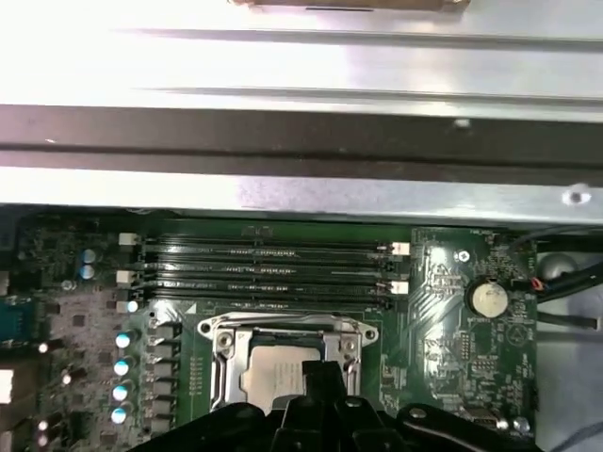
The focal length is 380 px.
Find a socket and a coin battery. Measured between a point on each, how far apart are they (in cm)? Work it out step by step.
Socket: at (227, 353), depth ≈ 21.1 cm
Coin battery: at (489, 298), depth ≈ 20.8 cm
Difference in the image plane ≈ 15.0 cm
Depth difference = 21.1 - 20.8 = 0.3 cm
Distance = √(difference in the image plane² + depth difference²) = √(15.0² + 0.3²) = 15.0 cm
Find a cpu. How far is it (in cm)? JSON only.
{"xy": [268, 378], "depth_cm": 20.5}
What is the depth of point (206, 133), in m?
0.067
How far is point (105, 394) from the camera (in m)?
0.213
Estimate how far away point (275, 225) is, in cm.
21.6
